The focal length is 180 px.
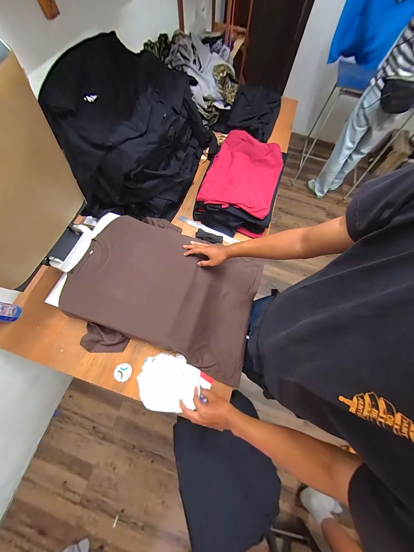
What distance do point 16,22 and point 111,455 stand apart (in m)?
2.018

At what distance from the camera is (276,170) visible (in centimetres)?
93.5

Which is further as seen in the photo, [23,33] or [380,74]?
[380,74]

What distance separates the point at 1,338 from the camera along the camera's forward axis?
26.81 inches

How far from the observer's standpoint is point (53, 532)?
41.04 inches

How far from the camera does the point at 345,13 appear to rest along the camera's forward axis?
59.14 inches

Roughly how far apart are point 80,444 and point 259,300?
1.520 m

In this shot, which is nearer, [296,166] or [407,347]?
[407,347]

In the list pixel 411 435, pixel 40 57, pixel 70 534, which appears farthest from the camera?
pixel 70 534

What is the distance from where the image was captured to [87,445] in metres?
1.174

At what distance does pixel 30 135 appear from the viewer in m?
0.459

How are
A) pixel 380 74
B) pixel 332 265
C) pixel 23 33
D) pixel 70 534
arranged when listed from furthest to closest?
pixel 380 74 → pixel 70 534 → pixel 23 33 → pixel 332 265

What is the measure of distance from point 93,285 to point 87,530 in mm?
1531

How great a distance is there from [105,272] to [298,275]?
1526 mm

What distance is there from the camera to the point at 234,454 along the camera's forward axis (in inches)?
29.80

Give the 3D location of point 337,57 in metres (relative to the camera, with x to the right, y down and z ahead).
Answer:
(1.130, -1.883, 1.550)

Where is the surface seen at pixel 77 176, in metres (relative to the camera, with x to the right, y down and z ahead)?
(-0.508, -0.390, 0.703)

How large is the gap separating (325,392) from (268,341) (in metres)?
0.193

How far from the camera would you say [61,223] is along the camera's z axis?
0.644m

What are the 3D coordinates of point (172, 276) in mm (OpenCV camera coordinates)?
(-128, 1, 656)

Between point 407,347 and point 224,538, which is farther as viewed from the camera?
point 224,538

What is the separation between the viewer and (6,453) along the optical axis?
1.183 m

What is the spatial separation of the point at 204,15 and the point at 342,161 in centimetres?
159.2
